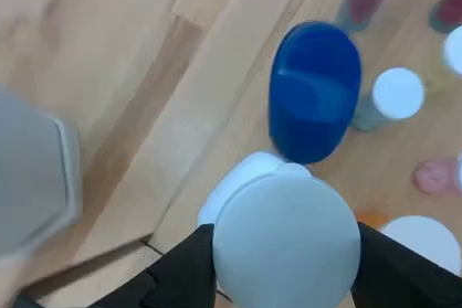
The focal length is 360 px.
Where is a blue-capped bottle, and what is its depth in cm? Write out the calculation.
Pixel: (314, 101)
Edges: (269, 86), (357, 99)
Apparent size = sqrt((357 - 269)^2 + (99 - 86)^2) = 89 px
Real size: about 3.9 cm
Depth = focal length * real size / apparent size = 360 * 3.9 / 89 = 15.8 cm
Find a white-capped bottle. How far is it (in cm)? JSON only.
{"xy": [286, 245], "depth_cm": 9.4}
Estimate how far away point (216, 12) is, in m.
0.29
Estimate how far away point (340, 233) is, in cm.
9.4
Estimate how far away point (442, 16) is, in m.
0.23
